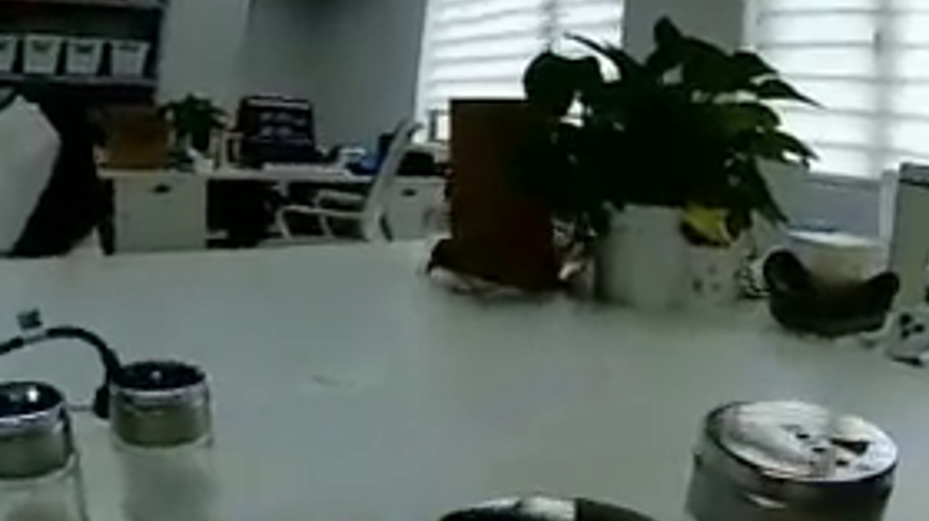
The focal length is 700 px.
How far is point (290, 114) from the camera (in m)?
3.142
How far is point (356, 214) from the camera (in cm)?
264.5
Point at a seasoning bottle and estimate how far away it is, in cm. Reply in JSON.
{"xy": [21, 443], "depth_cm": 18.1}
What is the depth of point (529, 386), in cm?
54.6
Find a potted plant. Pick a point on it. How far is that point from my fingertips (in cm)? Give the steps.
Where the fingertips would meet: at (549, 503), depth ≈ 12.4 cm
Potted plant: at (655, 150), depth ≈ 85.8 cm
Ahead = object depth − fingertip depth = 85.8 − 12.4 = 73.4 cm
Right of the fingertips ≈ 11.7 cm
Down from the fingertips ≈ -15.3 cm
Total distance = √(ahead² + right² + down²) = √(73.4² + 11.7² + (-15.3)²) = 75.9 cm
